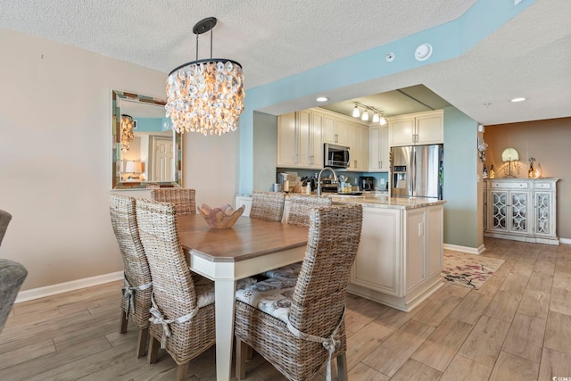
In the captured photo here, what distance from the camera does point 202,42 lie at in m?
2.64

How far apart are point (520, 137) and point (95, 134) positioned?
23.3 ft

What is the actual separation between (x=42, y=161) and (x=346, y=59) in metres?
3.08

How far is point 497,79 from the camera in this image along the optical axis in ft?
8.48

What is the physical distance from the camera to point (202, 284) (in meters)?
1.76

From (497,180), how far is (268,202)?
4985 mm

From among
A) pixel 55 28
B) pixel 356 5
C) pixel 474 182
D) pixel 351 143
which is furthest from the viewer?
pixel 351 143

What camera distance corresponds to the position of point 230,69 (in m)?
1.96

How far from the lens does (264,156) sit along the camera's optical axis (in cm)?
402

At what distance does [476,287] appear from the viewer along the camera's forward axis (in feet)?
9.59

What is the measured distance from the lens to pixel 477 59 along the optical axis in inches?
86.5

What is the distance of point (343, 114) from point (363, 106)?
0.78m

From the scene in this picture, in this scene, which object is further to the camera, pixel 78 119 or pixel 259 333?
pixel 78 119

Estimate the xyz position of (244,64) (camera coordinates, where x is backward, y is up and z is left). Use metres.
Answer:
(-3.12, 1.40, 0.46)

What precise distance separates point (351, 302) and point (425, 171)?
319 cm

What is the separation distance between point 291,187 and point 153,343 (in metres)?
3.37

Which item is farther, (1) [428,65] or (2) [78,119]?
(2) [78,119]

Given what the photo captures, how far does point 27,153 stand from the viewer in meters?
2.53

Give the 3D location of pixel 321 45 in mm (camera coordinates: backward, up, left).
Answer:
(-2639, 1361, -340)

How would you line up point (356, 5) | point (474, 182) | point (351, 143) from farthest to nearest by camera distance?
point (351, 143)
point (474, 182)
point (356, 5)

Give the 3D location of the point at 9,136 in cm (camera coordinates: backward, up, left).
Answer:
(-244, 47, 240)

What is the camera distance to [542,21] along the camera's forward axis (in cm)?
168

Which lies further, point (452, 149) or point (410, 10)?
point (452, 149)
